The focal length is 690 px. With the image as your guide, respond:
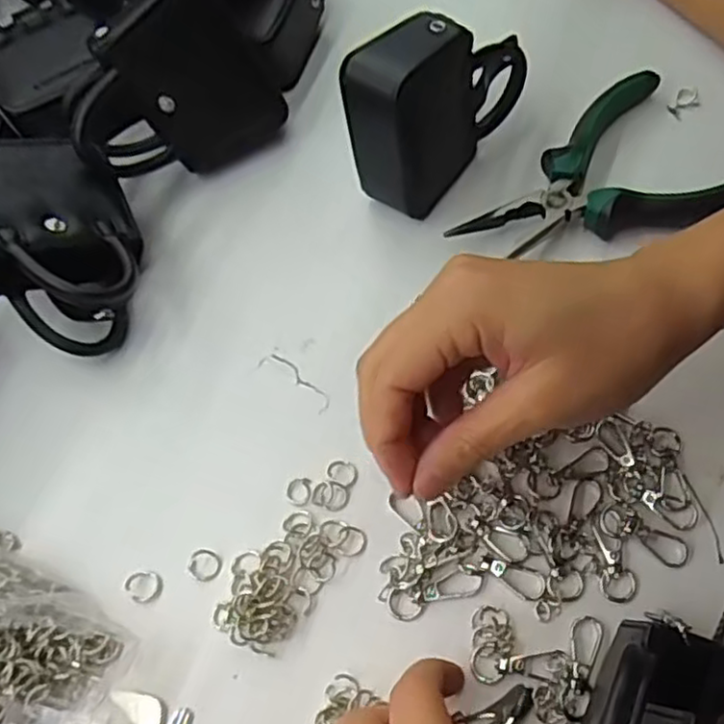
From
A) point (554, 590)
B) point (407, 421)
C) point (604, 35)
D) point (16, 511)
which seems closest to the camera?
point (407, 421)

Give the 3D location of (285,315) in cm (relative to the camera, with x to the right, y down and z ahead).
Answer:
(-3.3, -2.1, 36.8)

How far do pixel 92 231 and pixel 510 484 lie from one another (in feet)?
0.732

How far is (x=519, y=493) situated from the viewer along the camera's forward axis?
0.958ft

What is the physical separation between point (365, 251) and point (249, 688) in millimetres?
215

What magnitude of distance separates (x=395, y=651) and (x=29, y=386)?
0.717 feet

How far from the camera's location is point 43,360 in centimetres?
37.8

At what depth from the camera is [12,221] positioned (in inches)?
13.77

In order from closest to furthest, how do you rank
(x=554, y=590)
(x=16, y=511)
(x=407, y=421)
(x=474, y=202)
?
(x=407, y=421) < (x=554, y=590) < (x=16, y=511) < (x=474, y=202)

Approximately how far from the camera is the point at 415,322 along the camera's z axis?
0.236 metres

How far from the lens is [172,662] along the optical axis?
294 millimetres

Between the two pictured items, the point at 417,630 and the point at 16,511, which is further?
the point at 16,511

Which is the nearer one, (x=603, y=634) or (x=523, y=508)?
(x=603, y=634)

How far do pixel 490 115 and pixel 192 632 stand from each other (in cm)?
29.2

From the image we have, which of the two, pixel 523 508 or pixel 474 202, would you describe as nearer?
pixel 523 508

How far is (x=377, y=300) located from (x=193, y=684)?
19.0 centimetres

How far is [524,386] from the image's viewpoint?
0.225m

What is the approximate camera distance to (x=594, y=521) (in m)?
0.281

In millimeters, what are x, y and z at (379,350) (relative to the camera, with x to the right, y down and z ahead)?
(9, -3, 251)

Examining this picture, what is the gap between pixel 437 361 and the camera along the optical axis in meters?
0.231

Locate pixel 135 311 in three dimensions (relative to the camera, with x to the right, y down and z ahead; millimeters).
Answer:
(-106, -22, 384)

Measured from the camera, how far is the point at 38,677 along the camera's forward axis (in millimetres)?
293
